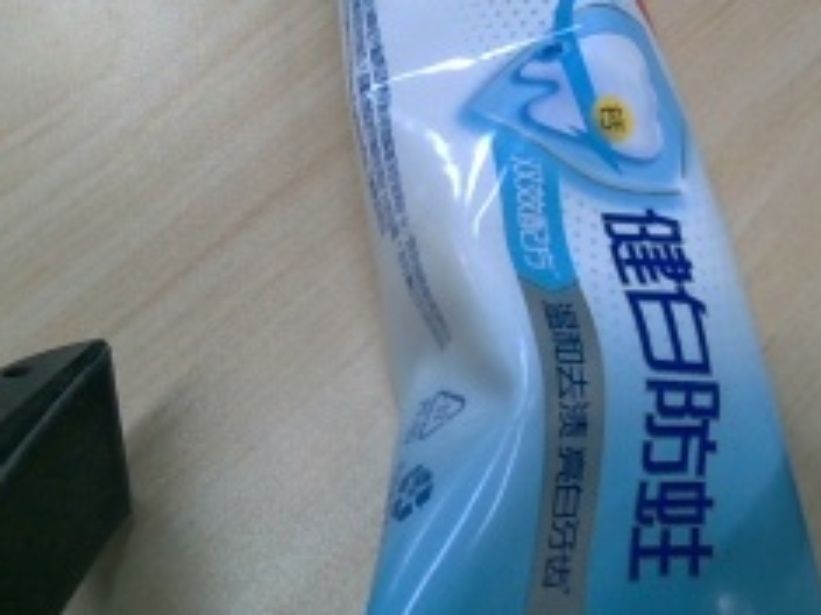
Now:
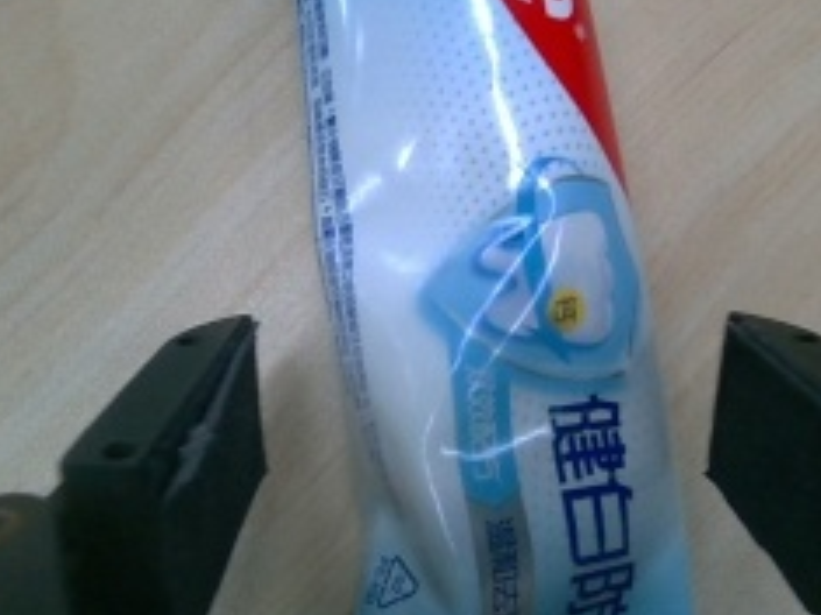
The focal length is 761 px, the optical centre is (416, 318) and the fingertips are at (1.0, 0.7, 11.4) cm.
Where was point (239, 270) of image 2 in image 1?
[273, 172]
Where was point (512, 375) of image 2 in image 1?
[561, 171]
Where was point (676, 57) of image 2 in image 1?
[694, 4]
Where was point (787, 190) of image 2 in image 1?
out of view
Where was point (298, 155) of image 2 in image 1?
[334, 79]
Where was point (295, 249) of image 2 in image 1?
[330, 155]
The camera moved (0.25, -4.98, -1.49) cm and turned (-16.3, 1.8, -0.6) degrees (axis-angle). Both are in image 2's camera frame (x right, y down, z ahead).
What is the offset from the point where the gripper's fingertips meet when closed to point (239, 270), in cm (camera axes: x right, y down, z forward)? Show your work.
In image 1: (273, 172)
Lens distortion: small
With the camera's turn undone = (273, 172) rotated by (16.3, -1.8, 0.6) degrees = (235, -76)
Parallax in y = -76 - 270 = -346 px
Pixels from centre = -76 - 318 = -394 px
Depth = (focal length * move down - pixels from centre * move ahead) / parallax = (761 * (-4.98) - (-394) * (-1.49)) / (-346) = (-3789.78 - 587.06) / (-346) = -4376.84 / (-346) = 12.6 cm
Right of the camera = (x - centre x) * depth / focal length = (239 - 416) * 12.6 / 761 = -2.9 cm
Down from the camera = (y - centre y) * depth / focal length = (270 - 318) * 12.6 / 761 = -0.8 cm
Offset = (right, down, depth) - fingertips = (-2.9, -0.8, 12.6) - (1.0, 0.7, 11.4) = (-3.9, -1.5, 1.2) cm
Between the fingers? no
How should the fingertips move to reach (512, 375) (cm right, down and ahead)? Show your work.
In image 1: (561, 171)
Lens distortion: small
With the camera's turn undone = (561, 171) rotated by (16.3, -1.8, 0.6) degrees = (553, -70)
Parallax in y = -70 - 375 = -445 px
Pixels from centre = -70 - 318 = -388 px
Depth = (focal length * move down - pixels from centre * move ahead) / parallax = (761 * (-4.98) - (-388) * (-1.49)) / (-445) = (-3789.78 - 578.12) / (-445) = -4367.9 / (-445) = 9.8 cm
Right of the camera = (x - centre x) * depth / focal length = (512 - 416) * 9.8 / 761 = 1.2 cm
Down from the camera = (y - centre y) * depth / focal length = (375 - 318) * 9.8 / 761 = 0.7 cm
Offset = (right, down, depth) - fingertips = (1.2, 0.7, 9.8) - (1.0, 0.7, 11.4) = (0.2, 0.0, -1.6) cm
Between the fingers? yes
